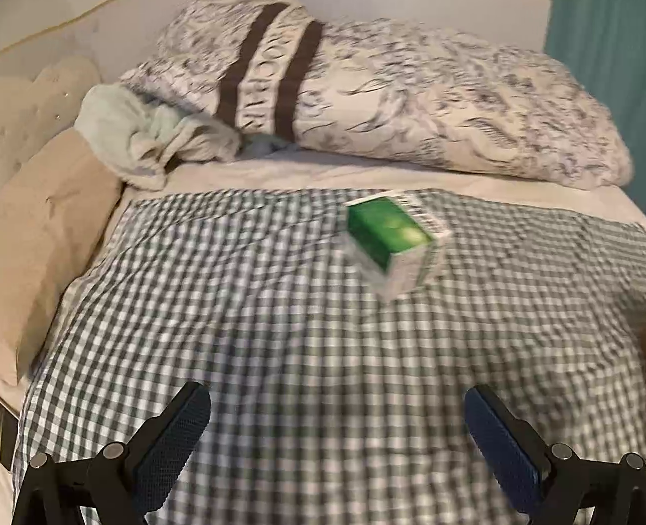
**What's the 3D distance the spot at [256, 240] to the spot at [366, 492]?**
31.7 centimeters

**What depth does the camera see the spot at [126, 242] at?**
40.7 centimeters

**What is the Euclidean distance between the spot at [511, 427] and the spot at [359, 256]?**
27.5 centimeters

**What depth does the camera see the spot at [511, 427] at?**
6.9 centimeters

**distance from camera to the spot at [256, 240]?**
39.8 centimeters

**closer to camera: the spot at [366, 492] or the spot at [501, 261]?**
the spot at [366, 492]

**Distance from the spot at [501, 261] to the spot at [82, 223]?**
61.8 centimeters

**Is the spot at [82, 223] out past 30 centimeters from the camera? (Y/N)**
Y

